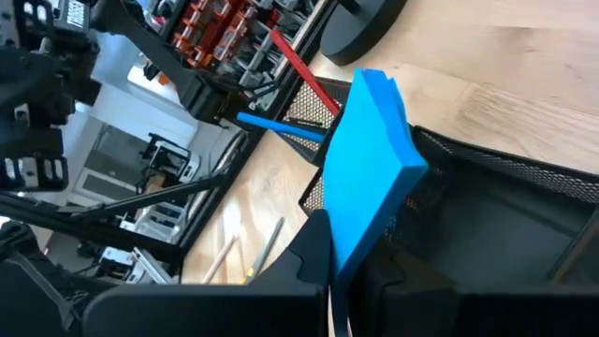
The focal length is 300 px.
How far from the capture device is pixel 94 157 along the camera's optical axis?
480.5 cm

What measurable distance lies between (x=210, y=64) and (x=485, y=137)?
2178 millimetres

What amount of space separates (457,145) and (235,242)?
0.394 metres

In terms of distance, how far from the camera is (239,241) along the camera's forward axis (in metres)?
0.477

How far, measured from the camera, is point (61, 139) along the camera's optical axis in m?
0.298

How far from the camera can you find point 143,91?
4848mm

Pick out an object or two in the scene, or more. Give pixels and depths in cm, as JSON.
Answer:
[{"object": "blue pen", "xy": [276, 124], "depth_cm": 24.9}, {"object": "red pen", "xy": [300, 66], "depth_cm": 22.4}]

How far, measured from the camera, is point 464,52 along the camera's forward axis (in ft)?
0.833

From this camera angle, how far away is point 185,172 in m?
5.224

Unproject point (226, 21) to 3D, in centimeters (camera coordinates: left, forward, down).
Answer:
(48.5, 198.2, -97.4)

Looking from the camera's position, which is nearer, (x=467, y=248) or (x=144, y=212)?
(x=467, y=248)

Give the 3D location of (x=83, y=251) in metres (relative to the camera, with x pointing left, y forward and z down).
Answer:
(3.491, 4.818, 1.314)

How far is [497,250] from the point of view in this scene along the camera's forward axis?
0.168 meters

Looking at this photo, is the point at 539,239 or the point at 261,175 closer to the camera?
the point at 539,239

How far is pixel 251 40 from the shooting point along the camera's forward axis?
6.733 feet

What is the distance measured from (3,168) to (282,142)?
0.338 m

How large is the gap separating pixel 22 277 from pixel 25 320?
0.339 feet

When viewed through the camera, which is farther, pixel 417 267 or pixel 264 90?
pixel 264 90
